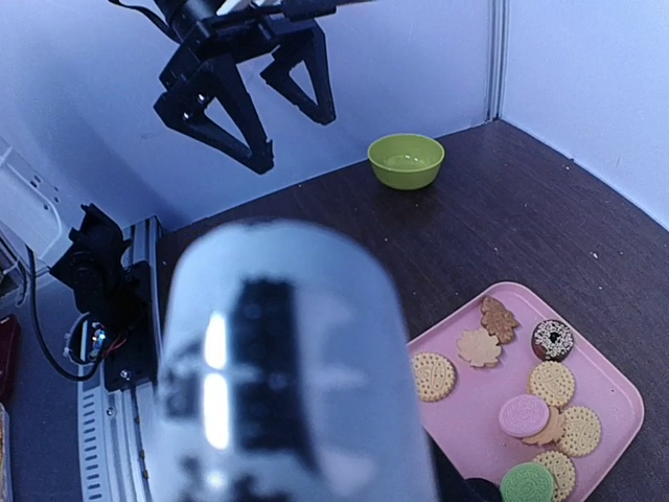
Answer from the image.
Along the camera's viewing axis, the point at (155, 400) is 31.8 cm out.
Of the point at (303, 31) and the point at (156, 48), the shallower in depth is the point at (303, 31).
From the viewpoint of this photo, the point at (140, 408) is 31.0 cm away.
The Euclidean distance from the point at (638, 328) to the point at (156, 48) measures 71.2 cm.
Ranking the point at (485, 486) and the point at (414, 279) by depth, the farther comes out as the point at (414, 279).
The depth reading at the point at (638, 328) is 29.5 cm.
